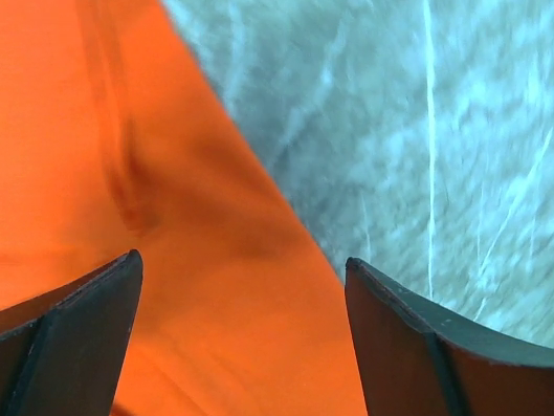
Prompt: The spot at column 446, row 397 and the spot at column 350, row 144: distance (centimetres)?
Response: Just about 15.1 centimetres.

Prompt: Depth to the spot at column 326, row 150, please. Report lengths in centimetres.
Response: Depth: 20.3 centimetres.

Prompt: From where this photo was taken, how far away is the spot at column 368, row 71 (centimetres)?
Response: Estimated at 20.3 centimetres.

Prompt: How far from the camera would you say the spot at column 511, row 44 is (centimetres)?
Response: I'd say 22.7 centimetres.

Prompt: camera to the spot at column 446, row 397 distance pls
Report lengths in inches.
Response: It's about 2.8 inches away.

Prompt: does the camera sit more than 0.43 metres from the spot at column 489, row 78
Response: No.

